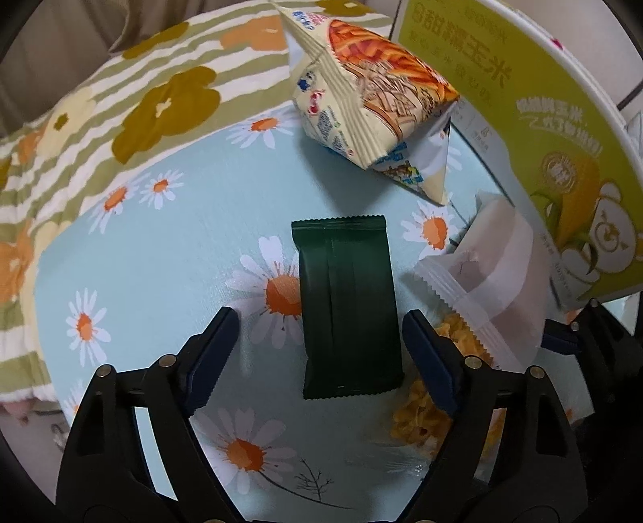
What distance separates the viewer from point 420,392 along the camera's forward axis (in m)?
0.10

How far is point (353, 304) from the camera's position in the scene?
11.5 centimetres

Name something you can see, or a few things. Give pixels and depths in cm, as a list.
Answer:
- daisy-print counter [160, 257]: 12.4 cm
- crinkly foil snack bag [361, 96]: 7.7 cm
- dark green packet [347, 305]: 11.5 cm

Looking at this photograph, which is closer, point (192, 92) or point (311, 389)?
point (311, 389)

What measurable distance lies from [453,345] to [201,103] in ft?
1.80

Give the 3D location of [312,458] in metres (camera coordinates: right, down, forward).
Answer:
(-0.005, 0.113, 0.096)

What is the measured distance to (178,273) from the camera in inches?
4.82

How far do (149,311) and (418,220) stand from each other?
0.559 ft

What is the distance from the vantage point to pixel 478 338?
3.63 inches

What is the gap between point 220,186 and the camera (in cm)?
14.3

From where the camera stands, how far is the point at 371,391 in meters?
0.11

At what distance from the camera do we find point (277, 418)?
10.3 centimetres

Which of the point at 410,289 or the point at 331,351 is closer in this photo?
the point at 331,351

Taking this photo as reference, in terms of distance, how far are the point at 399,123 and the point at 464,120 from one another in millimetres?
137

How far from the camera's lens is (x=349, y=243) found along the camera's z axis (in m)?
0.12

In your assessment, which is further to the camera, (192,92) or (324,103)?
(192,92)

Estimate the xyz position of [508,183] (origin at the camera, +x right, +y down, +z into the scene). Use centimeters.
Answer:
(15.1, -5.1, 15.1)

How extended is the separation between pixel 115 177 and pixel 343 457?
509 millimetres
